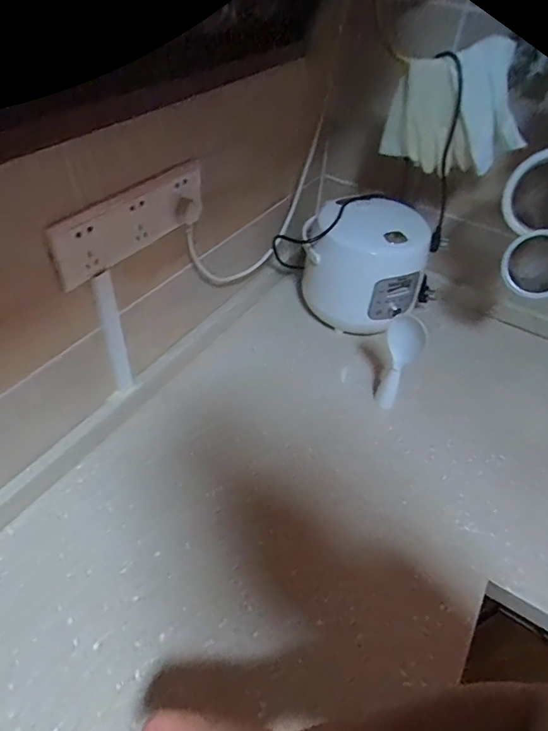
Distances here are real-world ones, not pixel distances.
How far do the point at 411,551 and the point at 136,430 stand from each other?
0.449m

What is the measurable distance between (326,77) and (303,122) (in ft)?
0.257

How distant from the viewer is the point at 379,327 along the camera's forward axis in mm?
865

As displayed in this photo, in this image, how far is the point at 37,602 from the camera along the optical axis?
22.06 inches

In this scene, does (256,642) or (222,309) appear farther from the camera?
(222,309)

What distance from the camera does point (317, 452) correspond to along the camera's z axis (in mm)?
737

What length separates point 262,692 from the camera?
0.513 m

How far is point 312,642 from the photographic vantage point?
1.810 ft

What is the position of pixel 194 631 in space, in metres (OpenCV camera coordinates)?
(-0.095, 0.319, 0.549)

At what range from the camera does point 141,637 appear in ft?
1.777

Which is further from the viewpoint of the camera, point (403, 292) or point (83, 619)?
point (403, 292)

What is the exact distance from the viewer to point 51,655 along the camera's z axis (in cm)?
52.4

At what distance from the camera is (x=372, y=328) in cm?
87.7

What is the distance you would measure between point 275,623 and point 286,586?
46mm

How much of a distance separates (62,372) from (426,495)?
0.565 meters

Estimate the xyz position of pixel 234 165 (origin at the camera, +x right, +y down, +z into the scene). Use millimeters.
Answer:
(-74, -374, 853)

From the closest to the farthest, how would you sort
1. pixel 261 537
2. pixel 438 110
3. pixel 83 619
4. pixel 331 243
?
pixel 83 619 → pixel 261 537 → pixel 438 110 → pixel 331 243

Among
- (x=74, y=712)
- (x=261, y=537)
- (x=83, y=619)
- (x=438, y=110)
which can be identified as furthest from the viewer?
(x=438, y=110)

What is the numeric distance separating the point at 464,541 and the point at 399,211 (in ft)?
1.882

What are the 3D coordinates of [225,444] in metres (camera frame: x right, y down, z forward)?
(-0.077, 0.127, 0.733)

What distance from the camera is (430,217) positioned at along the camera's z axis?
83.5 cm

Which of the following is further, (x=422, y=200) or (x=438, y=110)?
(x=422, y=200)

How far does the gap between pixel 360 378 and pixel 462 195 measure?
0.412 metres
